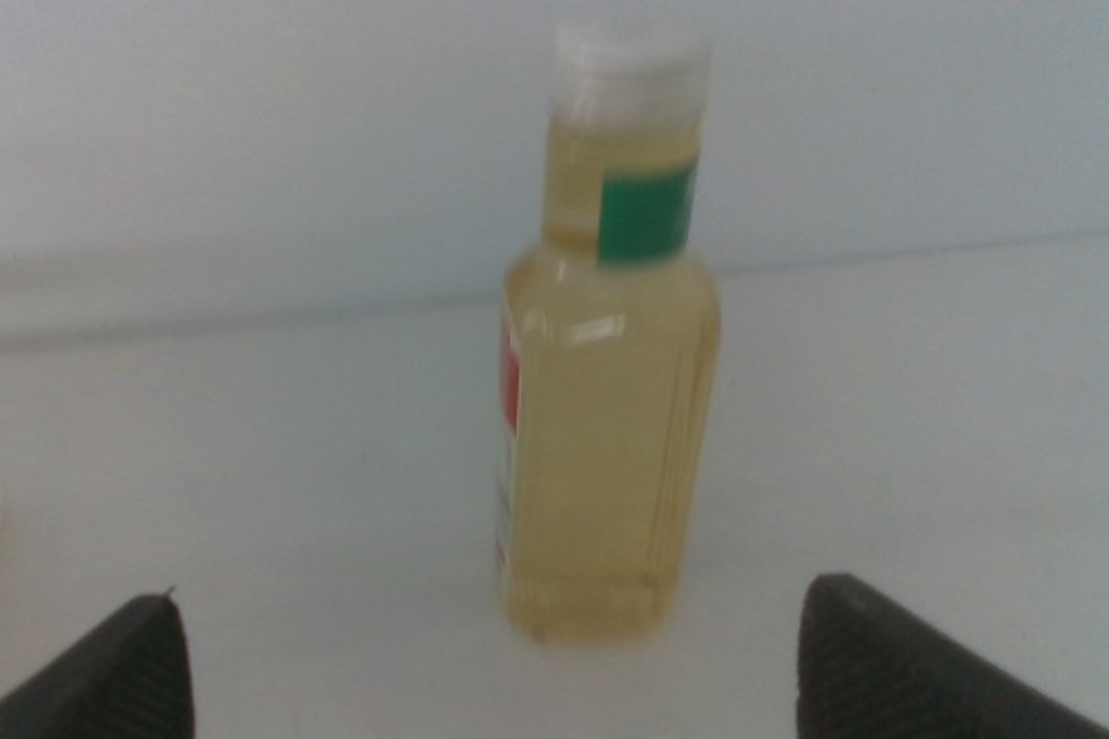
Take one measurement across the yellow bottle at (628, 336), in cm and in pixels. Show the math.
True size: about 6.3 cm
Opposite edges: (501, 332), (719, 339)
Size in the image = sqrt((719 - 501)^2 + (339 - 332)^2) = 218 px
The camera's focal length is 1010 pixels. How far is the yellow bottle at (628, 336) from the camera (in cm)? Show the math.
Distance = focal length * true size / size in the image = 1010 * 6.3 / 218 = 29.2 cm
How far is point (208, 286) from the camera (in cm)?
51.0
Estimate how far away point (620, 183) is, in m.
0.262
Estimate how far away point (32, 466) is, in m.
0.447
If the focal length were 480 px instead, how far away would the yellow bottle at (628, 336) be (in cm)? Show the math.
Distance = focal length * true size / size in the image = 480 * 6.3 / 218 = 13.9 cm
